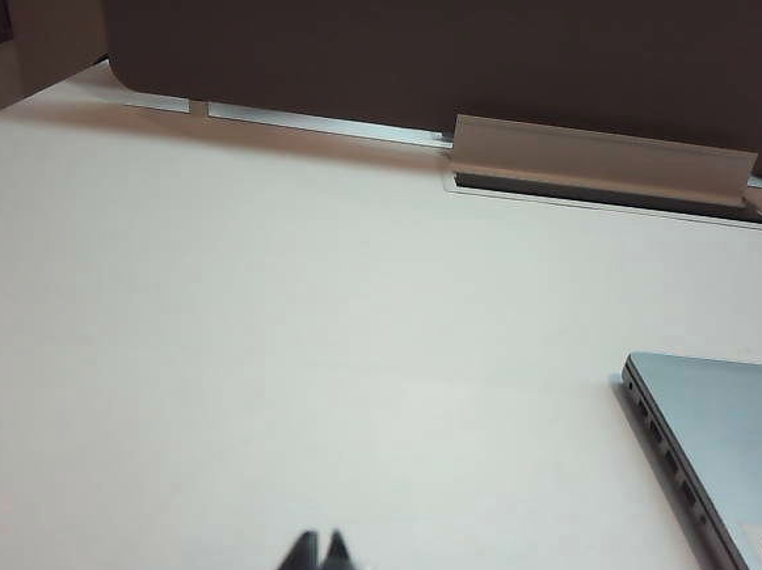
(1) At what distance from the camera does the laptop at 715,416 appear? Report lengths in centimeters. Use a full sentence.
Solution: The range from the camera to the laptop at 715,416 is 33.3 cm.
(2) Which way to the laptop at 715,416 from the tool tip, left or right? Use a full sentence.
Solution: Relative to my fingers, the laptop at 715,416 is on my right.
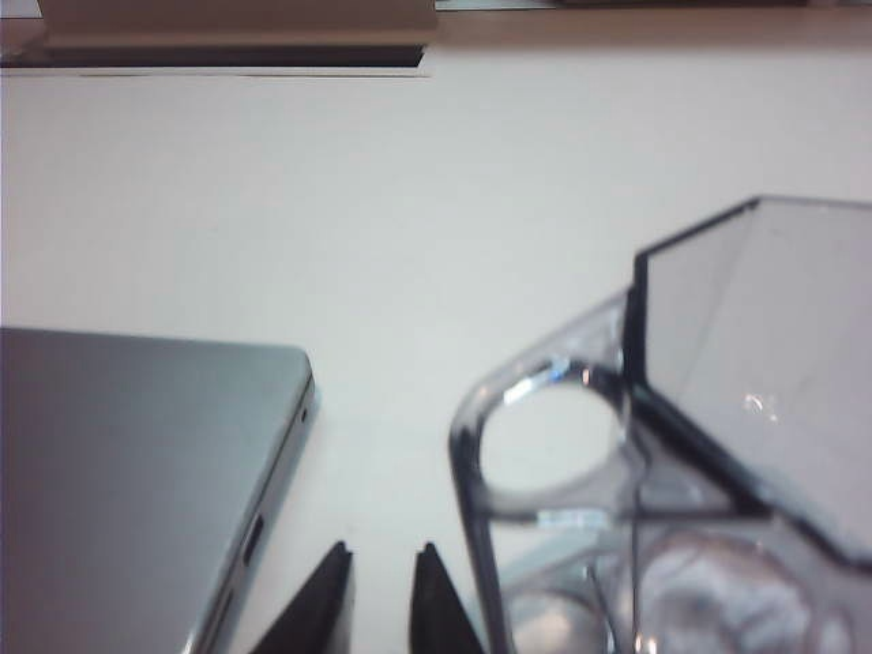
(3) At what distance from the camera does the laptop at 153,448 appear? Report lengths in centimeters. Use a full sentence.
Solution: The range from the camera to the laptop at 153,448 is 19.1 cm.
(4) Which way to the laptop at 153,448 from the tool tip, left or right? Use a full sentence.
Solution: Relative to my fingers, the laptop at 153,448 is on my left.
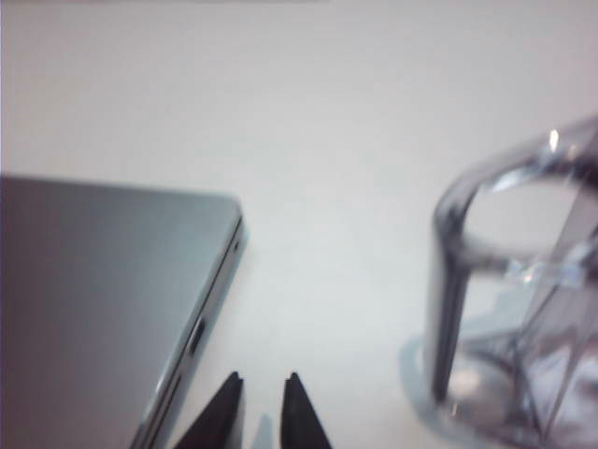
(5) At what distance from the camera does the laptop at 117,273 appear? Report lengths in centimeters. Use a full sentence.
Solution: The range from the camera to the laptop at 117,273 is 16.6 cm.
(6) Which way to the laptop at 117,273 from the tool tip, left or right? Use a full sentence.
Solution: Relative to my fingers, the laptop at 117,273 is on my left.
